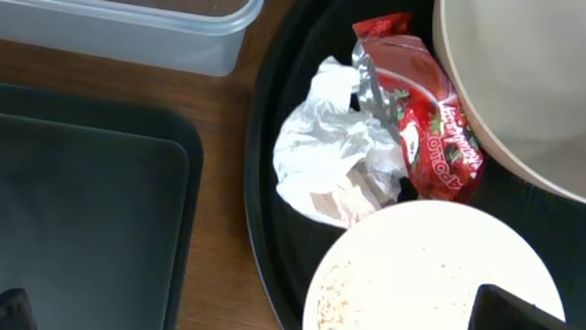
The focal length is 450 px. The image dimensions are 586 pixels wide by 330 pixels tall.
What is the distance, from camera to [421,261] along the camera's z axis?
0.740 feet

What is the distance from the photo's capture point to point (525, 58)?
30.0 centimetres

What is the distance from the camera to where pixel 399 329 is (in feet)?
0.752

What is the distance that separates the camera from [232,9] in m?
0.277

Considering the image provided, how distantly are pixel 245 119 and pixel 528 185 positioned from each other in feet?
0.582

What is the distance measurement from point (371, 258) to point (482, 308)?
126 millimetres

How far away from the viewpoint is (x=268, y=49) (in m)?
0.257

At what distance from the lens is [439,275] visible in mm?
229

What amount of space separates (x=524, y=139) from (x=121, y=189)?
0.812ft

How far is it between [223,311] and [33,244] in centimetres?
11.3

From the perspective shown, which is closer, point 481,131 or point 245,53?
point 481,131

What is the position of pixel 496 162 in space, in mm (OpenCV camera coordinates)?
(124, -2, 287)

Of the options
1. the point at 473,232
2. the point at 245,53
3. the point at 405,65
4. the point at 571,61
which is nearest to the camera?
the point at 473,232

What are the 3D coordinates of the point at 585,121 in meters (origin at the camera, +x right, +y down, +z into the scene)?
(0.184, -0.028, 0.298)

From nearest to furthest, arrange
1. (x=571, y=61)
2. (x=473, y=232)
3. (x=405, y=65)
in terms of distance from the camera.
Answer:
(x=473, y=232) → (x=405, y=65) → (x=571, y=61)

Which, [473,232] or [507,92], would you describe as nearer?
[473,232]

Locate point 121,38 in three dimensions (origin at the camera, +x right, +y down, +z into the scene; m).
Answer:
(-0.088, -0.065, 0.222)

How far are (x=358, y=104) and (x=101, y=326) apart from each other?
0.186 metres

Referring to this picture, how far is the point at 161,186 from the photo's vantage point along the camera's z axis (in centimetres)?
25.6

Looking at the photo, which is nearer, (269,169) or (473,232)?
(473,232)

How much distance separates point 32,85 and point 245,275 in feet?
0.555

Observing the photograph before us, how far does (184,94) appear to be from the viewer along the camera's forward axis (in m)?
0.267

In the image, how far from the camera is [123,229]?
25.0cm
